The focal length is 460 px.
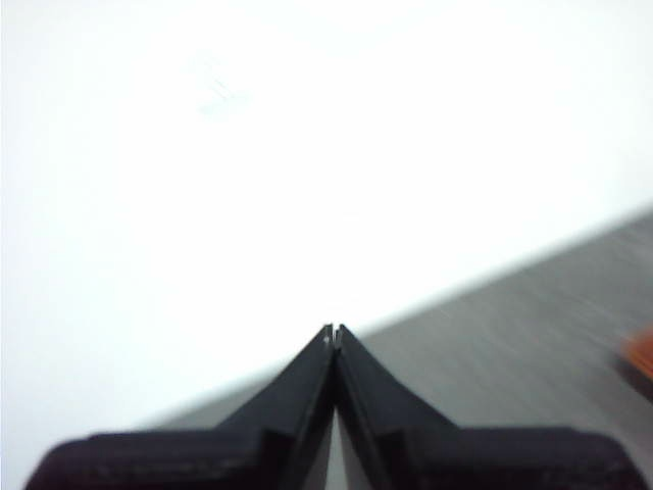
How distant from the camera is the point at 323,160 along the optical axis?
779mm

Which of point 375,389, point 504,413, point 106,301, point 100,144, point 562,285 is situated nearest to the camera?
point 375,389

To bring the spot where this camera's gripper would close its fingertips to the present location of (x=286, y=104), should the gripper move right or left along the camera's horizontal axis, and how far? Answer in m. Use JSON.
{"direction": "left", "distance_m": 0.075}

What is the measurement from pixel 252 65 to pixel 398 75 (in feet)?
0.771

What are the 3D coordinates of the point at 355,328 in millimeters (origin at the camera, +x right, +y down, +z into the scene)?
(42, 163, 920)

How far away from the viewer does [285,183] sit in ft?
2.545

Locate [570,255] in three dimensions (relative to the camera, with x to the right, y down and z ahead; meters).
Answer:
(0.464, 0.019, 0.914)

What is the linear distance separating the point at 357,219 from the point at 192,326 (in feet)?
1.156

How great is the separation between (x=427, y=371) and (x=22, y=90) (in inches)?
28.42

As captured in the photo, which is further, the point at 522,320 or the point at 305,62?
the point at 522,320

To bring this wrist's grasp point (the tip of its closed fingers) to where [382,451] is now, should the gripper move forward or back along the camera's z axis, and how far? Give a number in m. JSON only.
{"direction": "back", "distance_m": 0.063}

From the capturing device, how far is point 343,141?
0.775m

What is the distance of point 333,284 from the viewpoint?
87.3 cm

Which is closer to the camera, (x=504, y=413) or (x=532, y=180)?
(x=504, y=413)

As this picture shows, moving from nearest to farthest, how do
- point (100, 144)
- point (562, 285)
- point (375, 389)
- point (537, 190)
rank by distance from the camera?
1. point (375, 389)
2. point (100, 144)
3. point (562, 285)
4. point (537, 190)

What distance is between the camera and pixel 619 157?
93.3 cm

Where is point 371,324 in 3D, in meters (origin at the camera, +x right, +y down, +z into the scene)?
(0.075, 0.156, 0.925)

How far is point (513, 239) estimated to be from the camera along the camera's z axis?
942 millimetres

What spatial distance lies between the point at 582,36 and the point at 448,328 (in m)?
0.563

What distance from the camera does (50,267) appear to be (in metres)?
0.732

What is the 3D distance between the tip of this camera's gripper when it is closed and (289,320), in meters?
0.759

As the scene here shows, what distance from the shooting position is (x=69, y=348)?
31.10 inches

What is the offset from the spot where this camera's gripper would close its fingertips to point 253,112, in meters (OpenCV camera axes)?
(-0.125, -0.234, 0.588)

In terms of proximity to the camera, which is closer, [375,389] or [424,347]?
[375,389]

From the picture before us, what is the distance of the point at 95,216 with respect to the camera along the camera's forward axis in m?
0.720

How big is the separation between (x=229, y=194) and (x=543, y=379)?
21.86 inches
